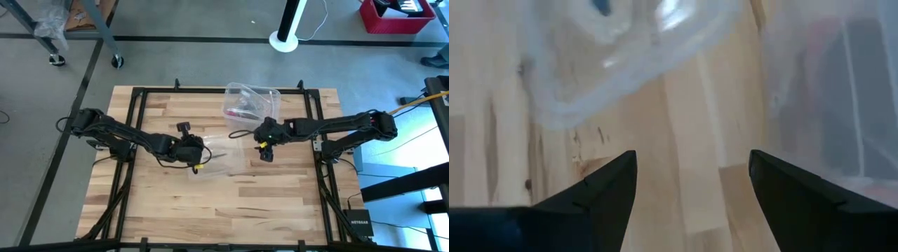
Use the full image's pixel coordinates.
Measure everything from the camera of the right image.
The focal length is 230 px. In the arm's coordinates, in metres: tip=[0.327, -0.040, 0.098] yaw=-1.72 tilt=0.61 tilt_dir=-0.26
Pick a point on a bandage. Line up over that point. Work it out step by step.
Bandage: at (870, 91)
Spot straight below the gripper: (675, 174)
Gap right in the image: about 0.219 m
Gap up in the image: about 0.092 m
Image right, in the arm's axes = (cos(yaw), sin(yaw)) = (cos(-1.72), sin(-1.72)) = (-0.149, -0.989)
Image up, in the arm's axes = (-sin(yaw), cos(yaw)) = (0.989, -0.149)
Move = gap right * image right + gap up * image up = 0.219 * (-0.149, -0.989) + 0.092 * (0.989, -0.149) = (0.058, -0.230) m
Target = tip + move = (0.327, -0.040) + (0.058, -0.230) = (0.385, -0.270) m
Length of the move = sqrt(0.058^2 + (-0.230)^2) = 0.237 m
Lined up before the move (within 0.02 m)? 0.237 >= 0.02, so no
